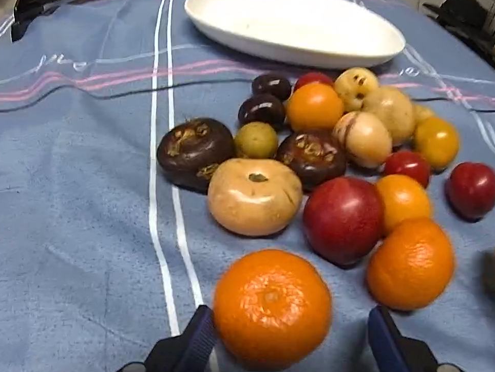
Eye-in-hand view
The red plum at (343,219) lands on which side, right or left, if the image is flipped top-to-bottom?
right

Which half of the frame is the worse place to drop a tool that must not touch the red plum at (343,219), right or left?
right

